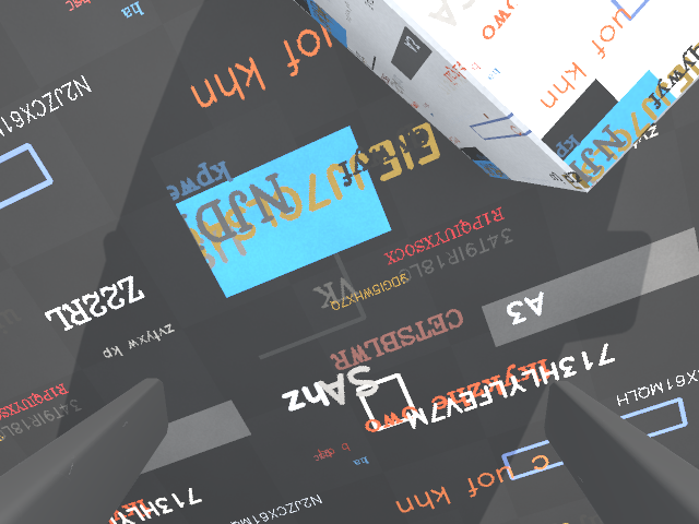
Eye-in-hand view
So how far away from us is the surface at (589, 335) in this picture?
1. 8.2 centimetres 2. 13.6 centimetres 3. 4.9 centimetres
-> 2
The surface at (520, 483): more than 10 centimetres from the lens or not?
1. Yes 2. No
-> 1
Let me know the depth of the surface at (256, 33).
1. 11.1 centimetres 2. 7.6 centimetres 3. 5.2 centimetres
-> 1
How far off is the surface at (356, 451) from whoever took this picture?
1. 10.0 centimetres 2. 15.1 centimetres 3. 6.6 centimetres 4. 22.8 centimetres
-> 2
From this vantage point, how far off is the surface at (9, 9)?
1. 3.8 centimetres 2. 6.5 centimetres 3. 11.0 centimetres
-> 3
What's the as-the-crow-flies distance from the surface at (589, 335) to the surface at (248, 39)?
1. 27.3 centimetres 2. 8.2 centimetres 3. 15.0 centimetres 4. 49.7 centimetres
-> 3
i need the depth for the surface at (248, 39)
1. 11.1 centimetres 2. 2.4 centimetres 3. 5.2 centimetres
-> 1
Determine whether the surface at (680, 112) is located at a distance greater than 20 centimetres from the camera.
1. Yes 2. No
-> 2
